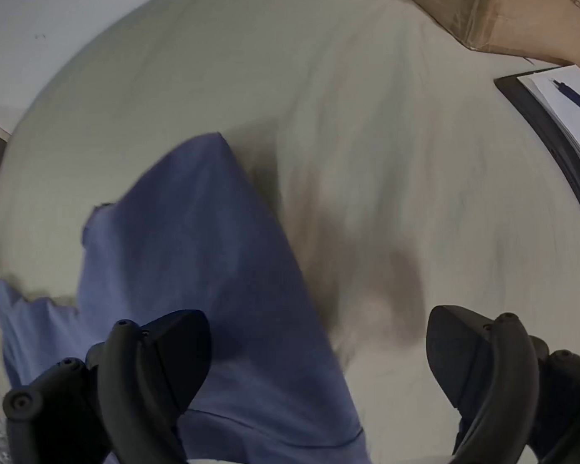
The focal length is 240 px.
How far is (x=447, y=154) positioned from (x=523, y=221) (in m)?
0.067

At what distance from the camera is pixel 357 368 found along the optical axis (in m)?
0.103

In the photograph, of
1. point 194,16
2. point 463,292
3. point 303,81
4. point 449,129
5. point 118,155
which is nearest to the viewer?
point 463,292

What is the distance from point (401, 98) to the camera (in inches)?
5.18

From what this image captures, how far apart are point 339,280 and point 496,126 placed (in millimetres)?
157

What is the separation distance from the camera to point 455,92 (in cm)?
12.6

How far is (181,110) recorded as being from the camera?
0.166m

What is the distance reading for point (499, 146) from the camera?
111 millimetres

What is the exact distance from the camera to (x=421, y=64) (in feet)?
0.446

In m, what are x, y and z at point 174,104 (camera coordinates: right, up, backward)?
(-0.103, 0.106, -0.170)

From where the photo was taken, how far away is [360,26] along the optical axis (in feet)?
0.518

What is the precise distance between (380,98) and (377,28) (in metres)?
0.102

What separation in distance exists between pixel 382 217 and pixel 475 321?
0.069m

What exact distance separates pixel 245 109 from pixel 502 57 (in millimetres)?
262

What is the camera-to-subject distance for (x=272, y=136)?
14.1cm

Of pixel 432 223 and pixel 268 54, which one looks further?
pixel 268 54

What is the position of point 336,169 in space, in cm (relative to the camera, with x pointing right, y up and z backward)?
(2.6, 3.5, -12.8)

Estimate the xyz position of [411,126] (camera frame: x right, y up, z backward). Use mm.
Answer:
(76, 66, -126)

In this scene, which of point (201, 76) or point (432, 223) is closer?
point (432, 223)

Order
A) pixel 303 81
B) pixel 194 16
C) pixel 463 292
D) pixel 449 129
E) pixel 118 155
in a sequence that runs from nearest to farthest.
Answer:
pixel 463 292, pixel 449 129, pixel 303 81, pixel 118 155, pixel 194 16

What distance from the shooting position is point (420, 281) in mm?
106

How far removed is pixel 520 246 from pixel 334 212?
0.119 m

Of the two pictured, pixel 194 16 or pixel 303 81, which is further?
pixel 194 16
